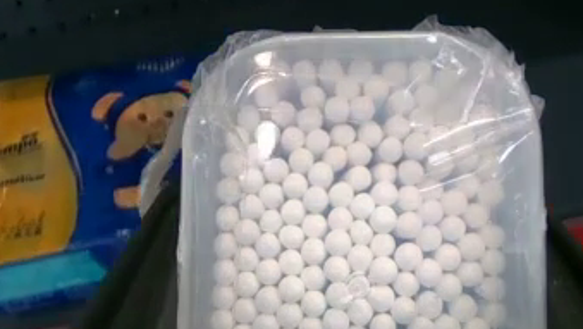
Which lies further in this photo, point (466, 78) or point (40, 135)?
point (40, 135)

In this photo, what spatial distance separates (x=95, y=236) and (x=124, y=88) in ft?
0.372

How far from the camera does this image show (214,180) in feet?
0.351

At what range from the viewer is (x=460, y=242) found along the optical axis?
0.104 metres

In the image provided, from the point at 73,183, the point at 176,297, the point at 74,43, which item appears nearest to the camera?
the point at 176,297

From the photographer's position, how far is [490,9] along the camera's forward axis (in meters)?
0.487

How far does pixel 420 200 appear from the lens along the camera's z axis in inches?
4.18

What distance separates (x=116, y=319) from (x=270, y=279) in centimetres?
2.7

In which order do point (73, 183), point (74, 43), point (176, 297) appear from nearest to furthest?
1. point (176, 297)
2. point (73, 183)
3. point (74, 43)

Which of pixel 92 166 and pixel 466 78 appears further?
pixel 92 166

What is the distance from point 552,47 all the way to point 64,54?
39.5 cm

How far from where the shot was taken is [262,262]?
0.339ft

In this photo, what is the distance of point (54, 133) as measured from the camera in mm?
337

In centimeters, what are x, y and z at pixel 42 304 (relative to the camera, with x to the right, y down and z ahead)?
(-13.7, 7.7, 30.9)

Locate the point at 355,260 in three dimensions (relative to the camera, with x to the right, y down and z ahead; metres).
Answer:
(0.012, 0.018, 0.104)

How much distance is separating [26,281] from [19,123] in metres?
0.103

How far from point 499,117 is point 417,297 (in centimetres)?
3.8

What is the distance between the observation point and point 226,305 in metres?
0.102

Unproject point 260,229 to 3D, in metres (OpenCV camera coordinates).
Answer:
(-0.006, 0.012, 0.105)

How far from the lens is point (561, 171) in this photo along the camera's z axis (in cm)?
35.9

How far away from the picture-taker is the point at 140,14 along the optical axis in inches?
20.36

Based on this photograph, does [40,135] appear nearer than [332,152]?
No

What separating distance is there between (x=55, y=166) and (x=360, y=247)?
25.7 centimetres
